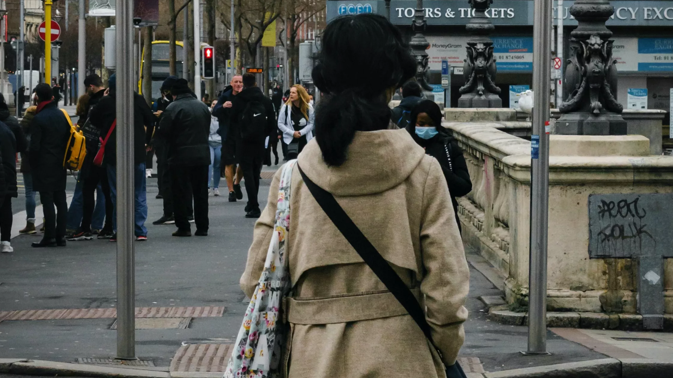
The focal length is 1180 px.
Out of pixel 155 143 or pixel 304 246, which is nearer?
pixel 304 246

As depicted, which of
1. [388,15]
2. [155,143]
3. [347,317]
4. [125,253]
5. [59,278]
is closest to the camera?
[347,317]

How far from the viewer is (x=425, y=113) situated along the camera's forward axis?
29.5 feet

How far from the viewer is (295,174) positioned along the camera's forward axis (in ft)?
11.1

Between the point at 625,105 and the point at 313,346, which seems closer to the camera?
the point at 313,346

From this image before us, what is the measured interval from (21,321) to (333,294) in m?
6.24

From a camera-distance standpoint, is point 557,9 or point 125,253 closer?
point 125,253

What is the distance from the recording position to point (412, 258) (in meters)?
3.32

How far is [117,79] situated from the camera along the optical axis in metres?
7.25

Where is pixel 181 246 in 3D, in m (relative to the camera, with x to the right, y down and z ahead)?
(-1.79, 0.67, 13.64)

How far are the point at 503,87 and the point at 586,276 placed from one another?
38529 mm

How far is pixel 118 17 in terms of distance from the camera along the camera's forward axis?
731 centimetres

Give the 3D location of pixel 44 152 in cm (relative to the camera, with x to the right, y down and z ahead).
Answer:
(-336, -41, 1358)

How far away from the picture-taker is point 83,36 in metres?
27.9

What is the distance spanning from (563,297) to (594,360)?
1.66 m

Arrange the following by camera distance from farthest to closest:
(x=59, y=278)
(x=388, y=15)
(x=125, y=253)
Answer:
(x=388, y=15) → (x=59, y=278) → (x=125, y=253)

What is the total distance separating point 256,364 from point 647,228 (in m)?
6.03

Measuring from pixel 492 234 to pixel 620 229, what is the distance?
329 centimetres

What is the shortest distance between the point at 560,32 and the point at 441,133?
36.7m

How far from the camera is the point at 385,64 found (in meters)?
3.34

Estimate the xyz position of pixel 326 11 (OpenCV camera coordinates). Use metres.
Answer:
(-0.41, -7.25, 48.28)

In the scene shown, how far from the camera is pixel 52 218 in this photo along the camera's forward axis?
536 inches

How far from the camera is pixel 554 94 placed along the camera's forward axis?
48037 mm
